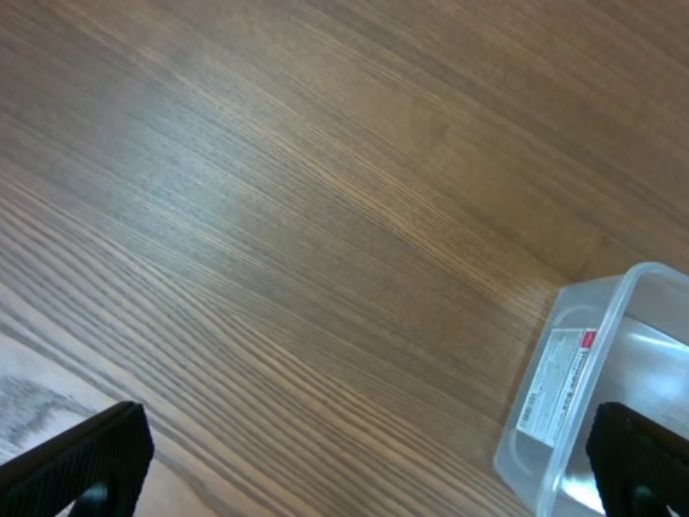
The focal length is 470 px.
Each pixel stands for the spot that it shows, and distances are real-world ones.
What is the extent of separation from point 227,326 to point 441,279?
6.57 inches

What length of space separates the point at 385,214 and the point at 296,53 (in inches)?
5.79

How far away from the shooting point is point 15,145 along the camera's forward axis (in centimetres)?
34.7

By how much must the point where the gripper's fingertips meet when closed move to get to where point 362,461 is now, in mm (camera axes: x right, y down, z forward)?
(9, 118, 252)

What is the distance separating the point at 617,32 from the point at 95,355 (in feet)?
1.670

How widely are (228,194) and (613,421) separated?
31.6 cm

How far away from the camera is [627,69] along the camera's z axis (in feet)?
1.320

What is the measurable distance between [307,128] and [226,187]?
0.257 ft

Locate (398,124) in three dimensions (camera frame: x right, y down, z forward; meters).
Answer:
(0.044, -0.109, 0.377)

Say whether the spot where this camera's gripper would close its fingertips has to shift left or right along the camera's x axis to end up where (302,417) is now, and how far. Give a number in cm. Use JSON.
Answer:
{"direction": "left", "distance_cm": 3.6}

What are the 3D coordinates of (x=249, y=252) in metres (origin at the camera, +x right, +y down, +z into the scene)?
(-0.071, -0.005, 0.355)

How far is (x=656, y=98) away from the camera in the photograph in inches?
15.83

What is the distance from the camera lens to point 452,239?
1.217 feet

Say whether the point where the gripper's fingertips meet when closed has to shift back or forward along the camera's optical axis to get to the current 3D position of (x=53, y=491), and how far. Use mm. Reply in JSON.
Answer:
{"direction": "back", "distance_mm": 25}

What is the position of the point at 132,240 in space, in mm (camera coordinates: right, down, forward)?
(-153, -13, 348)

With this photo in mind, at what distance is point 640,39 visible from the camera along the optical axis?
16.02 inches

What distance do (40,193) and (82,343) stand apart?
0.368 feet

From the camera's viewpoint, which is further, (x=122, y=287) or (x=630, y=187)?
(x=630, y=187)

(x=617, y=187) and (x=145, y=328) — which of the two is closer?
(x=145, y=328)

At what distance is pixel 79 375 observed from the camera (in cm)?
33.5

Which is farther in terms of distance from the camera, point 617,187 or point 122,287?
point 617,187

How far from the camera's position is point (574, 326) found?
0.315m

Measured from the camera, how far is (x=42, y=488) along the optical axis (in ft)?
0.224

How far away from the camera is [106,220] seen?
348 mm

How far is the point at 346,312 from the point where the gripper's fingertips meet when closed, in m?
0.262
